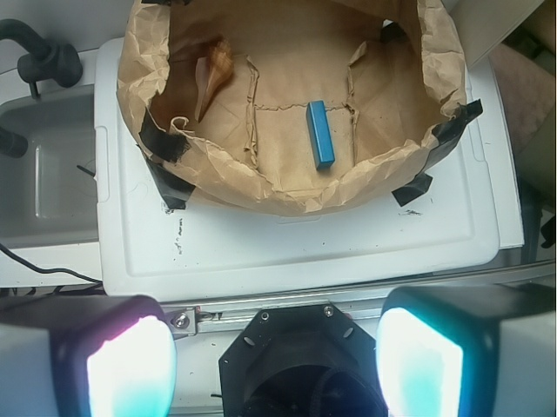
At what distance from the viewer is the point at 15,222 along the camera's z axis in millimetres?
313

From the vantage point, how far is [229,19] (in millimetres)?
279

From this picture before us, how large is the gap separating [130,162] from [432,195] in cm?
31.7

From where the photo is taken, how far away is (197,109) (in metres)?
0.30

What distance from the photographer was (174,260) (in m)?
0.29

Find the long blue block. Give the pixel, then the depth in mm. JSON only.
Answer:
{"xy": [321, 132], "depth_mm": 275}

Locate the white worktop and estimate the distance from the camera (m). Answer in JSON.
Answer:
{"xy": [287, 248], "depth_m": 0.286}

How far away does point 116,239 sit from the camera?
0.29 meters

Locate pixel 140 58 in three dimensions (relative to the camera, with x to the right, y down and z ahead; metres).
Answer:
(-0.087, -0.109, 0.195)

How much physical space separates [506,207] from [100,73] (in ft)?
1.54

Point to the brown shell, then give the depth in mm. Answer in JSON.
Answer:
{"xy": [211, 73], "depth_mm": 285}

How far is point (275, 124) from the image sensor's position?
11.77 inches

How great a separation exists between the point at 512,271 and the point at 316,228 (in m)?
0.22

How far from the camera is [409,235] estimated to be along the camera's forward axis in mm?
285

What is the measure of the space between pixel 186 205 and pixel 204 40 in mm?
175

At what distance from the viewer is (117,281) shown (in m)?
0.29

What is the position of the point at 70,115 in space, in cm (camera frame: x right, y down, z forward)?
(-22.4, -11.3, 31.7)
